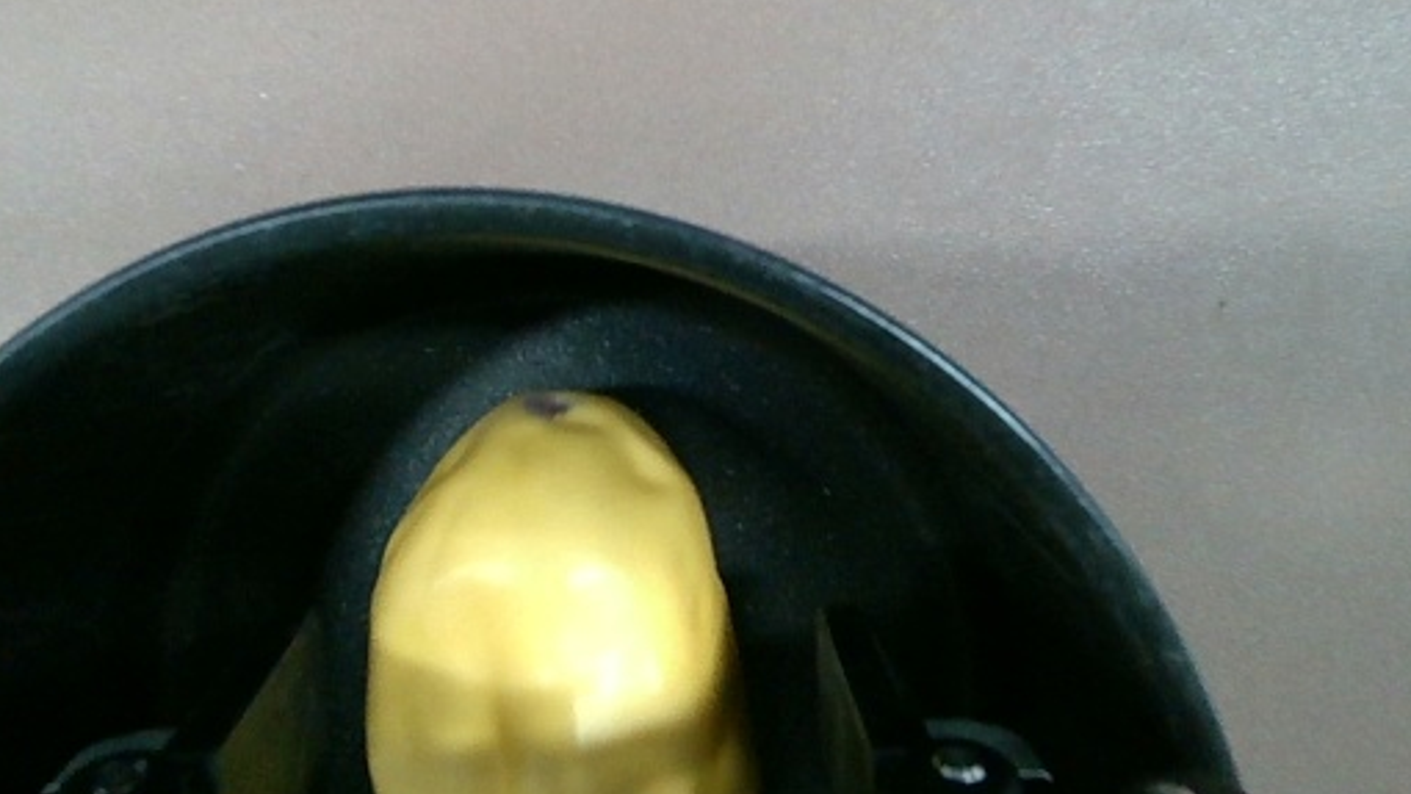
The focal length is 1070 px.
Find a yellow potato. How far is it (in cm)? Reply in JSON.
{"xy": [557, 651], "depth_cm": 13.9}
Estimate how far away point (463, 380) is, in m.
0.196
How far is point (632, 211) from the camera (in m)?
0.113
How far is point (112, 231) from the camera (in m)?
0.207
